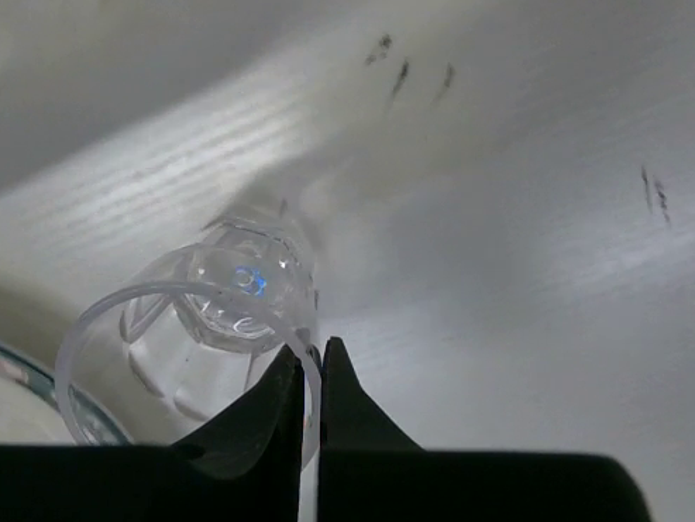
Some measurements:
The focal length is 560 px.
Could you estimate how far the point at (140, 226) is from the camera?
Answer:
About 19.1 cm.
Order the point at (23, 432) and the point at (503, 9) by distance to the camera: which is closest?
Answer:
The point at (503, 9).
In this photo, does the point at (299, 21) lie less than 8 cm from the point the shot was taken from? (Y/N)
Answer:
N.
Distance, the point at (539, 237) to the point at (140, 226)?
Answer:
About 13.6 cm.
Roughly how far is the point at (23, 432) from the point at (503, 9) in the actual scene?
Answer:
About 24.1 cm.
